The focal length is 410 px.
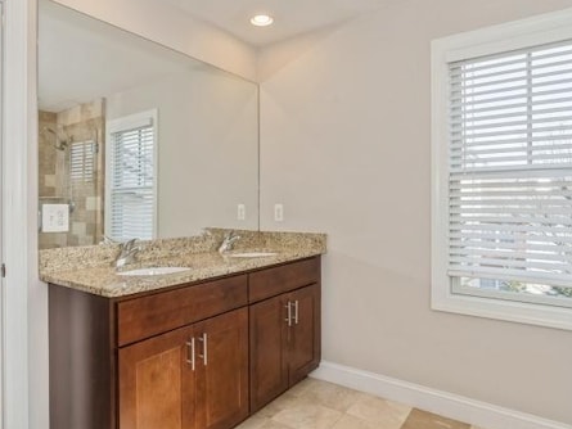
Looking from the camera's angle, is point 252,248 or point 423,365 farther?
point 252,248

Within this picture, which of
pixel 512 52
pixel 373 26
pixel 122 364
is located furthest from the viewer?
pixel 373 26

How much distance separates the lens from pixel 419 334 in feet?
8.25

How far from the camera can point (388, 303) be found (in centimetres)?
261

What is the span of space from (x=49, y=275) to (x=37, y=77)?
2.91ft

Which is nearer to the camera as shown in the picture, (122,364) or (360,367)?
(122,364)

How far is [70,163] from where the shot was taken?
192 centimetres

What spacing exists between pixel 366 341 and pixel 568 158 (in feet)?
4.94

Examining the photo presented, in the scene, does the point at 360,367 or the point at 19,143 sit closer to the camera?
the point at 19,143

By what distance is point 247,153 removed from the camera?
3.07 metres

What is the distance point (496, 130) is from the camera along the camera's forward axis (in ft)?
7.48

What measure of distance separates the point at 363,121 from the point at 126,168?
1.50m

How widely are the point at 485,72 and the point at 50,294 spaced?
2.48 metres

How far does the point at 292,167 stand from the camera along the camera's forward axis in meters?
2.96

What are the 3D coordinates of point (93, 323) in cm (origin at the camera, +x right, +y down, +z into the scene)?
(-75, 42, 154)

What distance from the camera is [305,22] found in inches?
107

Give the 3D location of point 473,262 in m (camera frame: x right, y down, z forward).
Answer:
(1.03, 0.27, 2.35)

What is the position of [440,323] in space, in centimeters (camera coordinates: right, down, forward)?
(89, 63, 245)

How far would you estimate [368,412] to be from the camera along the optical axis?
7.94 ft

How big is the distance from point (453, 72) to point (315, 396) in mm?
2109

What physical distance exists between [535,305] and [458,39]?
4.87ft

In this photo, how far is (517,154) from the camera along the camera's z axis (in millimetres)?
2231

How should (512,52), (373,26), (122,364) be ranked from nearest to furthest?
(122,364), (512,52), (373,26)
